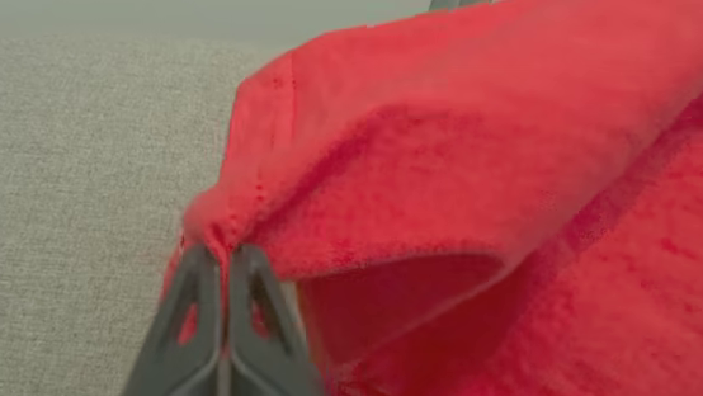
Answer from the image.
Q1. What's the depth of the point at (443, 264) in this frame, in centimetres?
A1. I'd estimate 12.1 centimetres.

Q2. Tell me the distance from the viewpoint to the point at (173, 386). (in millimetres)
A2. Around 71 millimetres.

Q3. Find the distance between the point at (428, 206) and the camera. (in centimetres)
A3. Roughly 11.1 centimetres from the viewpoint.

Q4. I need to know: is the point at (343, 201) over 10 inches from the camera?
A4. No.

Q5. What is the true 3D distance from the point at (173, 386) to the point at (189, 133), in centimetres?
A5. Roughly 23.1 centimetres in a straight line.

